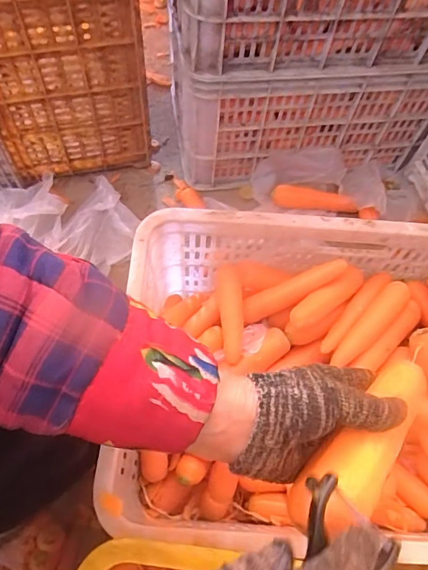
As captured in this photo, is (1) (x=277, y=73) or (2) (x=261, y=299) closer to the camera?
(2) (x=261, y=299)

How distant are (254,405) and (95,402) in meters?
0.096

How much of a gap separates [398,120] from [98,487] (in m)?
0.812

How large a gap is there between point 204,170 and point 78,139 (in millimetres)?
247

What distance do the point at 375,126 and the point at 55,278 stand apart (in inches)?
30.49

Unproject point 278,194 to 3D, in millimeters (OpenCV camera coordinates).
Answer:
(133, -187, 898)

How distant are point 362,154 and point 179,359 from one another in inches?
31.21

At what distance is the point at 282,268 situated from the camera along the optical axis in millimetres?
629

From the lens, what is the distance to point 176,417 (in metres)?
0.258

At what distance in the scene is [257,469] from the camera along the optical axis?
27.3 centimetres

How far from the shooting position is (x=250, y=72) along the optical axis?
683 mm

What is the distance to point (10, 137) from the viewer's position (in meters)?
0.767

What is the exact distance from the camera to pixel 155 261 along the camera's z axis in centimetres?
57.6

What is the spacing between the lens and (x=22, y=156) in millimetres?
813

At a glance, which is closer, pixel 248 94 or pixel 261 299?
pixel 261 299

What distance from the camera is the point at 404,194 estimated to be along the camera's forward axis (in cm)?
93.3

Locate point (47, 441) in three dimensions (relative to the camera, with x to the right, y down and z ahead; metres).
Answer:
(-0.233, 0.219, 0.606)

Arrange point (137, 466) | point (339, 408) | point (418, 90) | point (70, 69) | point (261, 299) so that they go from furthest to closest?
point (418, 90)
point (70, 69)
point (261, 299)
point (137, 466)
point (339, 408)

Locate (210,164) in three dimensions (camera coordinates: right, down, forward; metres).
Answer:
(-0.006, -0.240, 0.863)

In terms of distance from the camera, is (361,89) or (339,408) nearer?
(339,408)

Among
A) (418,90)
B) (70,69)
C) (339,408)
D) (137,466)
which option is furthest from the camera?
(418,90)

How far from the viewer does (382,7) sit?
63.5 cm

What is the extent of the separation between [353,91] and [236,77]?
214 mm
